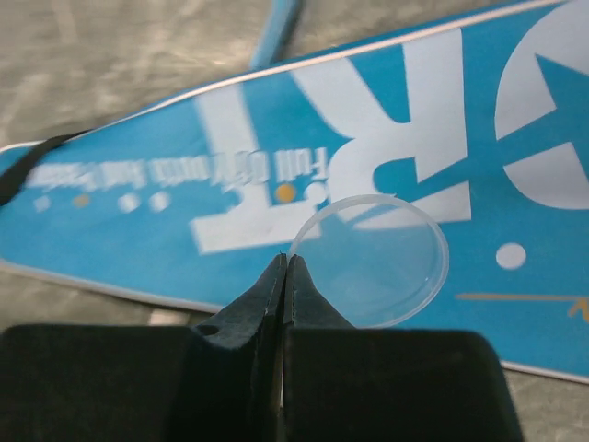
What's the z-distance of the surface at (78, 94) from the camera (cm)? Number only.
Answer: 29.2
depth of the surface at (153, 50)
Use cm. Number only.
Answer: 25.9
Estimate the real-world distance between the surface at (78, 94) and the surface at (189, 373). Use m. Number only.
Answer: 0.331
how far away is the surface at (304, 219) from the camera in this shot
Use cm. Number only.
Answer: 22.5
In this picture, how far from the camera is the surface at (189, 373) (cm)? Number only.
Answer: 3.4
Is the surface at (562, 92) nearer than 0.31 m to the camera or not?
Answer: Yes.
